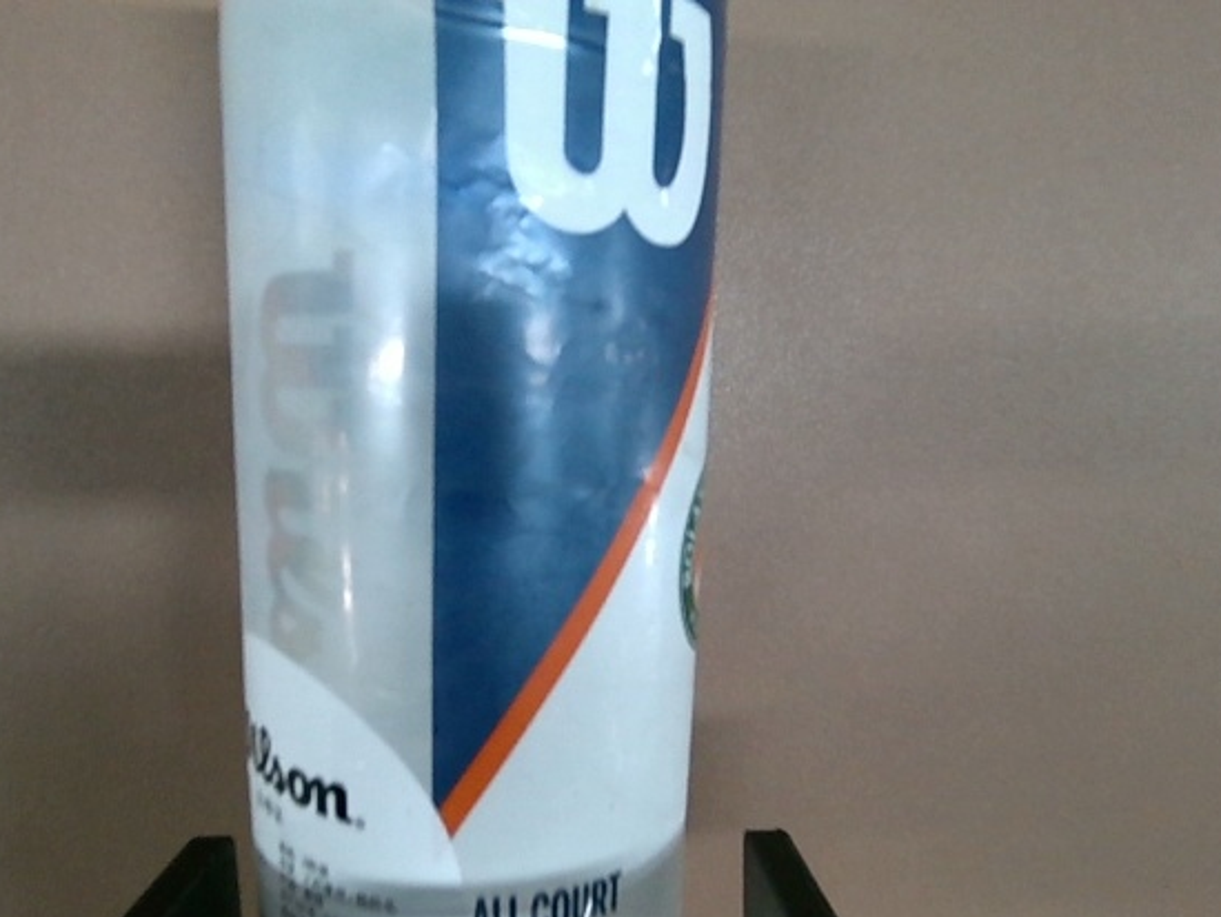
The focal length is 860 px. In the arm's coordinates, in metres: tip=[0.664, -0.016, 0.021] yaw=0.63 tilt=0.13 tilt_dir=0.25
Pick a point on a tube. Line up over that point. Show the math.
Tube: pixel (493, 889)
Spot straight below the gripper: (492, 848)
Error right in the image ~ -0.003 m
Error up in the image ~ 0.020 m (measured in the arm's xy plane; from this camera angle, the point appears below the landing spot)
Image right, in the arm's axes = (cos(yaw), sin(yaw)) = (cos(0.63), sin(0.63)) = (0.808, 0.589)
Image up, in the arm's axes = (-sin(yaw), cos(yaw)) = (-0.589, 0.808)
Move = error right * image right + error up * image up = -0.003 * (0.808, 0.589) + 0.020 * (-0.589, 0.808) = (-0.014, 0.014) m
New position = tip + move = (0.664, -0.016) + (-0.014, 0.014) = (0.650, -0.002) m
Length of the move = sqrt((-0.014)**2 + 0.014**2) = 0.01980 m
Lined up before the move (within 0.02 m)? 0.01980 < 0.02, so yes
